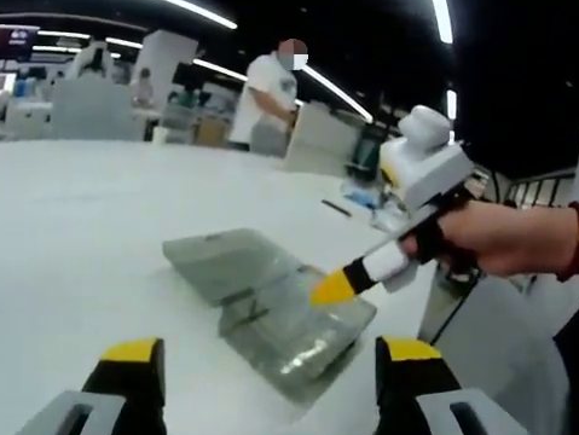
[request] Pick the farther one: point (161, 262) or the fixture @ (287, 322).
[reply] Point (161, 262).
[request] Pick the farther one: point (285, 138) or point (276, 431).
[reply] Point (285, 138).
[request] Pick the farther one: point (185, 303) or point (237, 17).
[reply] Point (237, 17).
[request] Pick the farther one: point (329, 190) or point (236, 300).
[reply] Point (329, 190).
